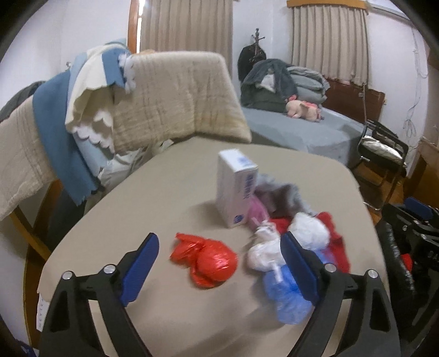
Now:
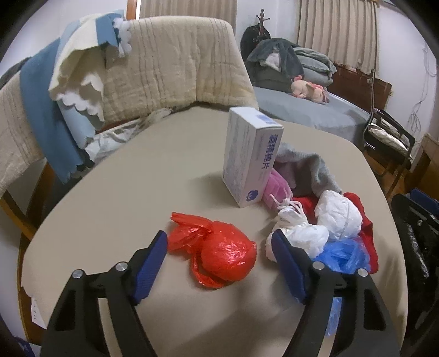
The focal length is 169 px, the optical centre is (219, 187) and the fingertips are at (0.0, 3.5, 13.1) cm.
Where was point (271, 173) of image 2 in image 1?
[252, 201]
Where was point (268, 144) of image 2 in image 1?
[246, 181]
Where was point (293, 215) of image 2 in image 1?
[266, 234]
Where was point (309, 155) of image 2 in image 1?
[284, 185]
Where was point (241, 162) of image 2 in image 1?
[227, 194]
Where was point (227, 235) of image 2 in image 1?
[216, 248]
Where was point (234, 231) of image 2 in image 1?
[222, 246]
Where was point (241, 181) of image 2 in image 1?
[228, 208]
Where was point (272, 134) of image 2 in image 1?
[248, 174]
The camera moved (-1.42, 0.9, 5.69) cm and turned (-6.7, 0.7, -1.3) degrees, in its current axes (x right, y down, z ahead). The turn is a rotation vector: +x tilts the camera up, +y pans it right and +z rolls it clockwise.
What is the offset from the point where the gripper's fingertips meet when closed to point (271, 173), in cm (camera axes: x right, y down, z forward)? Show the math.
Same point in image 1: (252, 201)
Lens distortion: too large to triangulate
Estimated depth ≈ 19.0 cm
Right of the camera ≈ 6.1 cm
Down from the camera ≈ -1.5 cm
Offset = (right, down, depth) − fingertips = (6.1, -1.5, 19.0) − (0.0, 3.5, 13.1) = (6.1, -5.0, 5.9) cm
Would the fingertips close on that exact spot? no
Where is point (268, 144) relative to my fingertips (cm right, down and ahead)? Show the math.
Same point in image 1: (246, 181)
Lens distortion: too large to triangulate
Estimated depth ≈ 14.8 cm
Right of the camera ≈ 4.5 cm
Down from the camera ≈ -3.9 cm
Offset = (right, down, depth) − fingertips = (4.5, -3.9, 14.8) − (0.0, 3.5, 13.1) = (4.5, -7.4, 1.7) cm
Would the fingertips close on that exact spot? no
